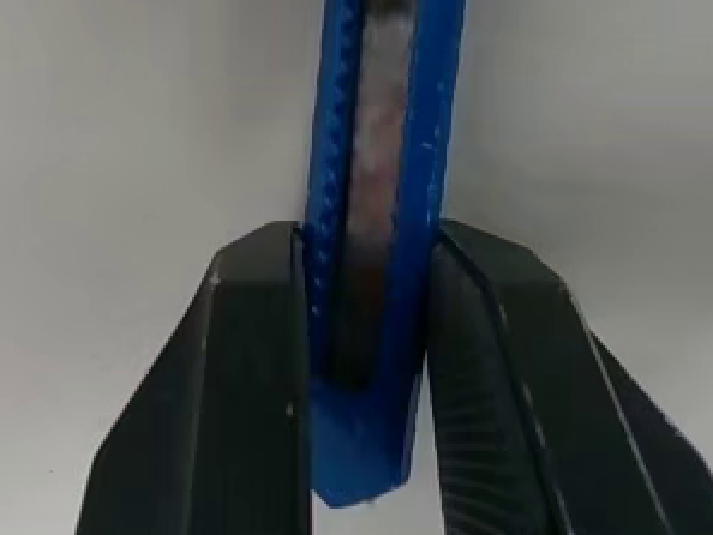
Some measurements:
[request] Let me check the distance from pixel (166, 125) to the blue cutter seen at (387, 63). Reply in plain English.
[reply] My estimate is 2.5 centimeters.
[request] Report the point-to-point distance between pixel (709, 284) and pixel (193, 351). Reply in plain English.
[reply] Just about 5.2 centimeters.
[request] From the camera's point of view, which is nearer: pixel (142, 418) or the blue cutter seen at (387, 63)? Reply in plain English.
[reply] Going with pixel (142, 418).
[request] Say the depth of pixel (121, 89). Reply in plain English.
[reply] 10.2 centimeters or so.
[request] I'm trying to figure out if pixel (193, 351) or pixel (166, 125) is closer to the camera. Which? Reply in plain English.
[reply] Pixel (193, 351) is closer.
